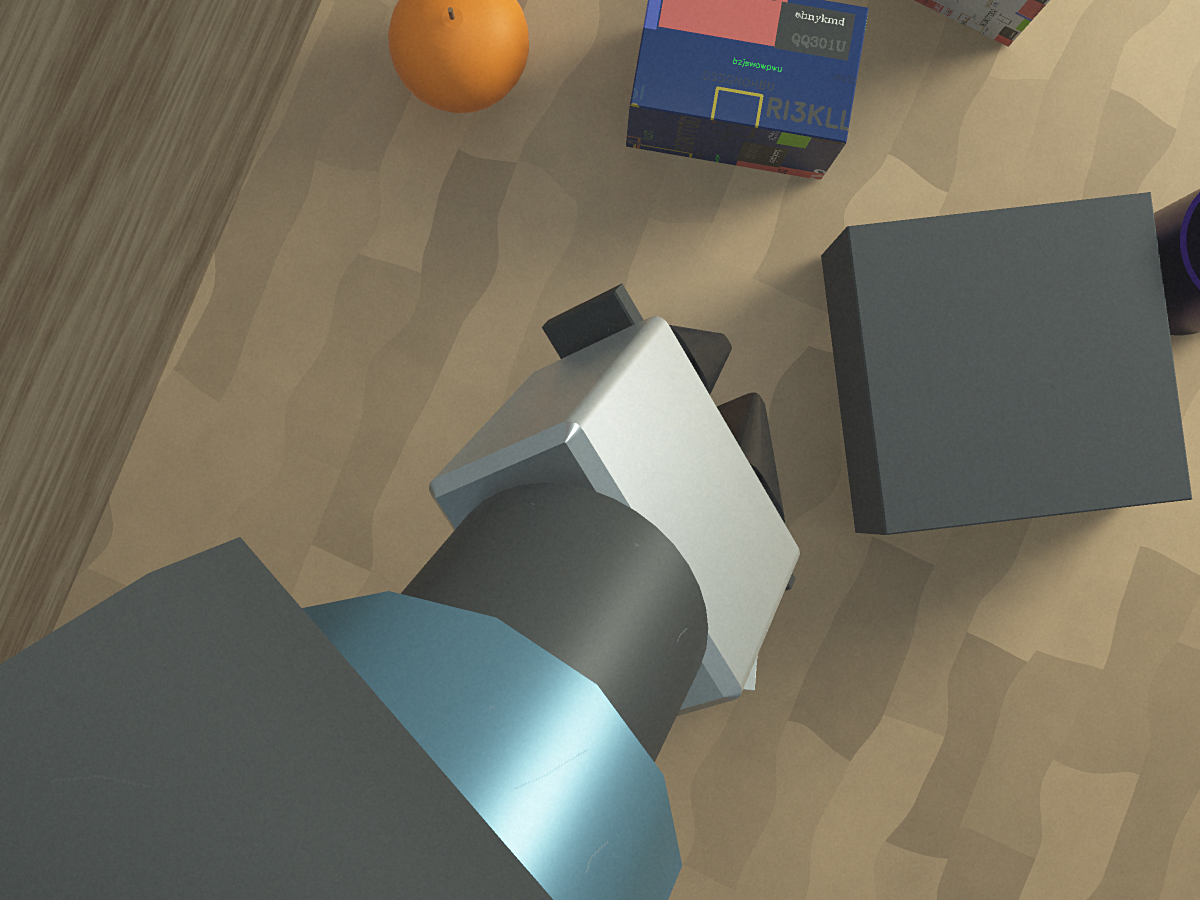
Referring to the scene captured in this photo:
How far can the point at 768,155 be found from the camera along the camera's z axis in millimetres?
695

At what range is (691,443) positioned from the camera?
0.996ft

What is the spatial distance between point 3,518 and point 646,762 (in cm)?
158.0

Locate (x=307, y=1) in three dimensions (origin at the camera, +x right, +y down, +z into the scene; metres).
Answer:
(-0.358, -0.549, 1.645)

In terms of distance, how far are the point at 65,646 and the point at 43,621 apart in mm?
1598

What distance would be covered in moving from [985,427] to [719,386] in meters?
0.144

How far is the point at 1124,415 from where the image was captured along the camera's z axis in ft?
2.114

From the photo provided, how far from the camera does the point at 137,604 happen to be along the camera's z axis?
0.151m

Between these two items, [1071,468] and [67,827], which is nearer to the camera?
[67,827]

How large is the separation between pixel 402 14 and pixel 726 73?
16.4 centimetres

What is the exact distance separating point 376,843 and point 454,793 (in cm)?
2.3

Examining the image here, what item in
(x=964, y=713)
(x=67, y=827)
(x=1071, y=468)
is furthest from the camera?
(x=964, y=713)

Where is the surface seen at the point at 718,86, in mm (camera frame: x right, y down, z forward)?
(57, -176, 652)

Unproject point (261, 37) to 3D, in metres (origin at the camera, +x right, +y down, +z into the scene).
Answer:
(-0.414, -0.504, 1.643)

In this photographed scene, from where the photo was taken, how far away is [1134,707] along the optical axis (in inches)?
28.07

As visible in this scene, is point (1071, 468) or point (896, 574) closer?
point (1071, 468)

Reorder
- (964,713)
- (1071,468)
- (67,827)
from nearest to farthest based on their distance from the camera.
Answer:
1. (67,827)
2. (1071,468)
3. (964,713)

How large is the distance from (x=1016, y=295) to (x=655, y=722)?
46.3 cm

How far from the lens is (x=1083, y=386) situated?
645 millimetres

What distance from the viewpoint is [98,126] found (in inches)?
64.43

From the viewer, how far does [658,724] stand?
24.5cm

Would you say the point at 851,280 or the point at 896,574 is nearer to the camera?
the point at 851,280

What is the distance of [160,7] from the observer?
164.4 centimetres
